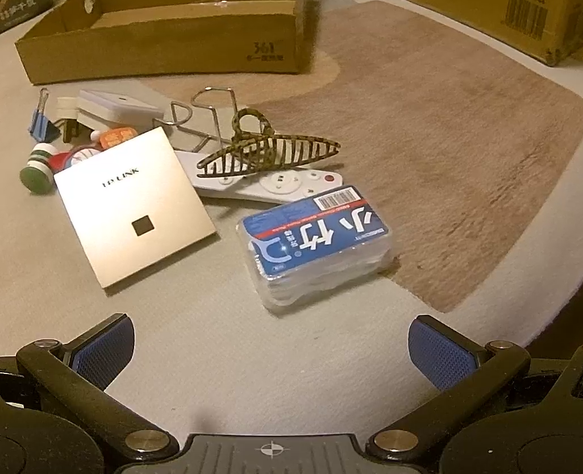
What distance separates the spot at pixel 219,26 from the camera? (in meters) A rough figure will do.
I'd estimate 0.36m.
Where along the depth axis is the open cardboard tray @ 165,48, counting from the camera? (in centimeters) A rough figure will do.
Maybe 38cm.
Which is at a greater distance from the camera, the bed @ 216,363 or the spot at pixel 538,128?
I'd go with the spot at pixel 538,128.
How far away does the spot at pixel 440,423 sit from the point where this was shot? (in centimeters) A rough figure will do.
6cm.
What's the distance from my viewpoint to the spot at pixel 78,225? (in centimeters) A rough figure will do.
The spot at pixel 78,225 sits about 25cm away.
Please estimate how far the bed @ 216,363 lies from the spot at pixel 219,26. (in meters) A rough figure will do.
0.30m or so.
